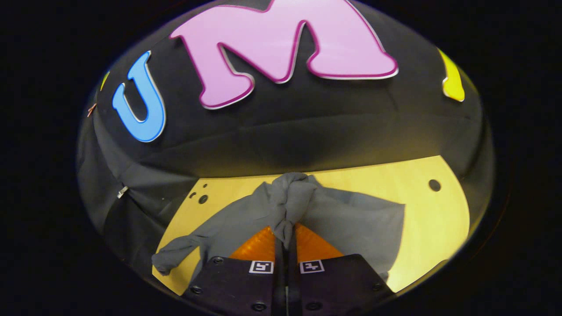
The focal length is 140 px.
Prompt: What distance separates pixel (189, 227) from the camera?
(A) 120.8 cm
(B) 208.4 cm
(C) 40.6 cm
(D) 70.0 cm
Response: C

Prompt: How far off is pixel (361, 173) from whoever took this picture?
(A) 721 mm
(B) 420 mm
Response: B

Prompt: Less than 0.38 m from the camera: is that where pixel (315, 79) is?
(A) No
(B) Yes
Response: B

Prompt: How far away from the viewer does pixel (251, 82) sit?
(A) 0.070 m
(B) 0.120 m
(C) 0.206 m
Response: C

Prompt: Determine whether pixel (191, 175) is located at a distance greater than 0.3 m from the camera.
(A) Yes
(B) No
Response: A

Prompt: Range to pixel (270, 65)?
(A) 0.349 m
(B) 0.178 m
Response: B

